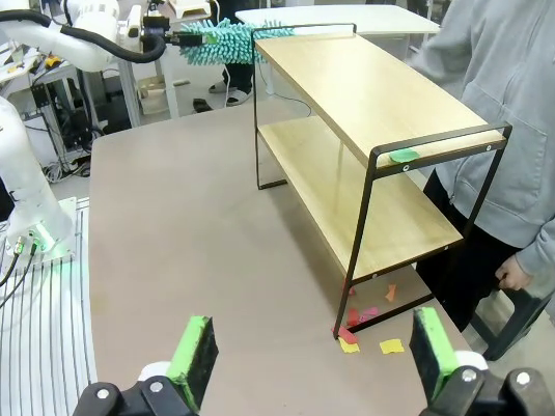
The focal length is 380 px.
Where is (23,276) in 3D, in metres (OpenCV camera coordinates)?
(-0.660, 0.176, 0.801)

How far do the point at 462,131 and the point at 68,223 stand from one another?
0.966m

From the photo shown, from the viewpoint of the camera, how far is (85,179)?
226.0cm

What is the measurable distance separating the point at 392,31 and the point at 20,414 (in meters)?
2.209

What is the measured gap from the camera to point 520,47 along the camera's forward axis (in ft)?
1.753

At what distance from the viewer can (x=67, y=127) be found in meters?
2.180

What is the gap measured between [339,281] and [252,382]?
0.240 m

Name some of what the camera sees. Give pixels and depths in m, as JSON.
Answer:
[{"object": "small green scrap", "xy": [404, 156], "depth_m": 0.348}]

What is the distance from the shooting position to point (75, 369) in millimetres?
652

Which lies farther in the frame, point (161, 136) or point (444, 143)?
point (161, 136)

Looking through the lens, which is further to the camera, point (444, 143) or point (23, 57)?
point (23, 57)

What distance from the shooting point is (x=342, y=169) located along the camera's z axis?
633 millimetres

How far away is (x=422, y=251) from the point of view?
49.8 centimetres

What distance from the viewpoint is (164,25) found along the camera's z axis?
76.2 cm

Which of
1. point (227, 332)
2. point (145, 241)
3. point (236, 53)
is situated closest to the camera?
point (227, 332)

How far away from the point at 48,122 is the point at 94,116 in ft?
1.065

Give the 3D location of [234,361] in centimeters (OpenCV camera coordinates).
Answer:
(-6.8, 24.0, 54.9)

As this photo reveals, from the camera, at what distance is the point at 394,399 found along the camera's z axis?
493 millimetres
